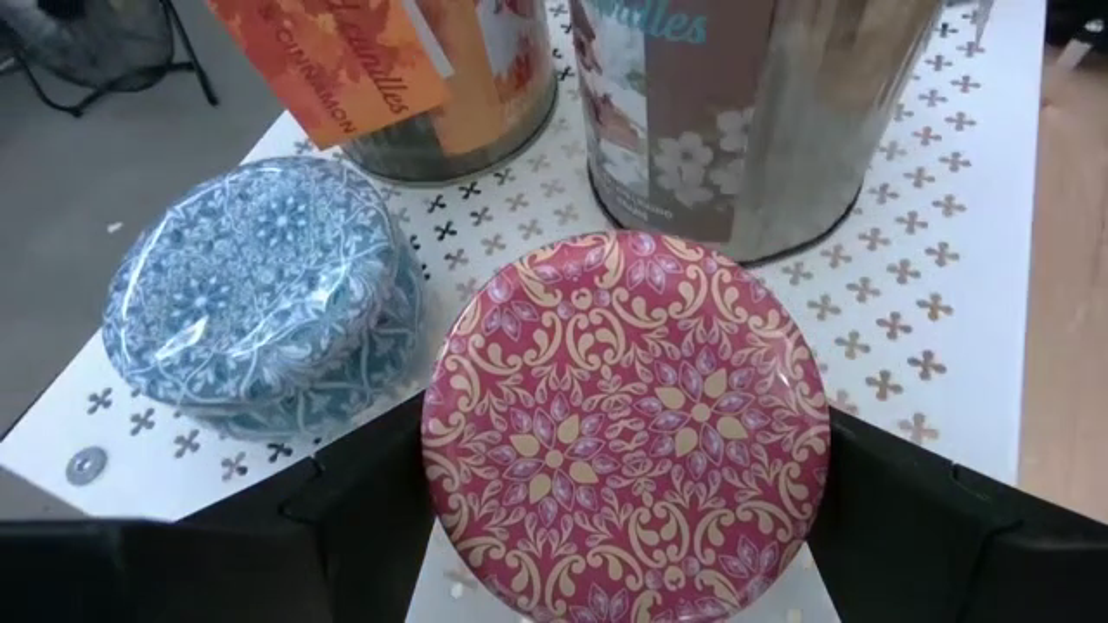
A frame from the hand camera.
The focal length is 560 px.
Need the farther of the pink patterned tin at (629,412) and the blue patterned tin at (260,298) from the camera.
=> the blue patterned tin
